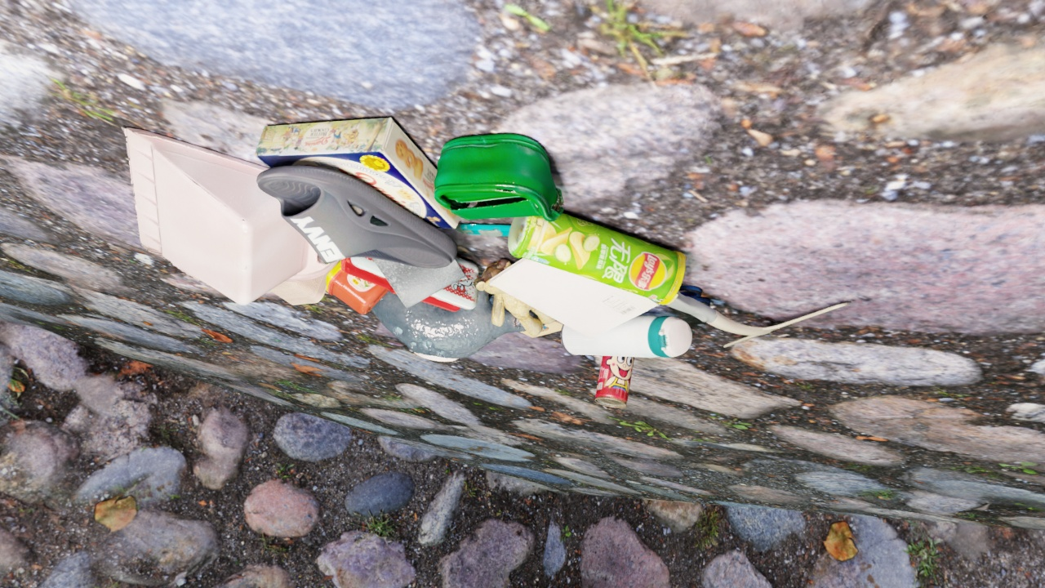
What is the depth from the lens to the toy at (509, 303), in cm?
114.1
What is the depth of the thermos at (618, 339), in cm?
117.5
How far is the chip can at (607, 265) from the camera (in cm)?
93.2
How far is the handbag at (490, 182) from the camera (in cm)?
83.6
